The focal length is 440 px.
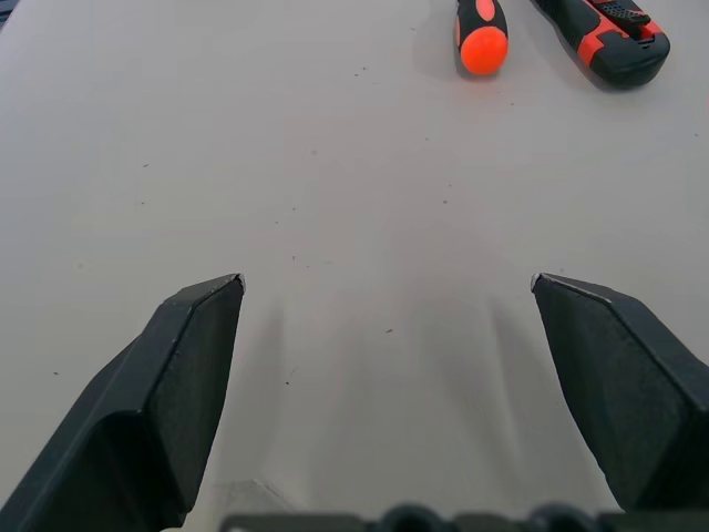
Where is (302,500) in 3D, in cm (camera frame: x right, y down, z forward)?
(-1.4, 6.1, 11.5)

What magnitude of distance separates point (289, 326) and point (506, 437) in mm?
73

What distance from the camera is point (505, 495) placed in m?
0.11

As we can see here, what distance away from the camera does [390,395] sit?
0.422 feet

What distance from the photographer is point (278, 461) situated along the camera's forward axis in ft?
0.39

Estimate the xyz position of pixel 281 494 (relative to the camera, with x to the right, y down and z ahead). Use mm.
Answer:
(-20, 60, 115)

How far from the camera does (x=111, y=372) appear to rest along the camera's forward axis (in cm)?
6.3

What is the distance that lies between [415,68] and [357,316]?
0.14 metres

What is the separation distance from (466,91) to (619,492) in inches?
7.12

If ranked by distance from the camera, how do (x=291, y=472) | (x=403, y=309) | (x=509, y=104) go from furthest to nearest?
(x=509, y=104) → (x=403, y=309) → (x=291, y=472)

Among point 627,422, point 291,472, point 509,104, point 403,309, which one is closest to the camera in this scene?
point 627,422

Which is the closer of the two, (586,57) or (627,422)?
(627,422)

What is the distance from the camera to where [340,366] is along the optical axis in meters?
0.14

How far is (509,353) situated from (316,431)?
62 millimetres

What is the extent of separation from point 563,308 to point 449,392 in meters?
0.05

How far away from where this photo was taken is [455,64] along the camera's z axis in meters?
0.22

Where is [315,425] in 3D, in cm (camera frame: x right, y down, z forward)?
(-1.2, 4.5, 12.5)

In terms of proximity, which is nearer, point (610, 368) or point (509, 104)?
point (610, 368)

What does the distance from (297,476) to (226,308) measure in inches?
2.18

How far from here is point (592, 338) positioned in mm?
79

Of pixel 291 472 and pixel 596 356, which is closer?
pixel 596 356

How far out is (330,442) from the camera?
12.2cm

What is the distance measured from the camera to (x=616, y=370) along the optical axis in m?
0.07
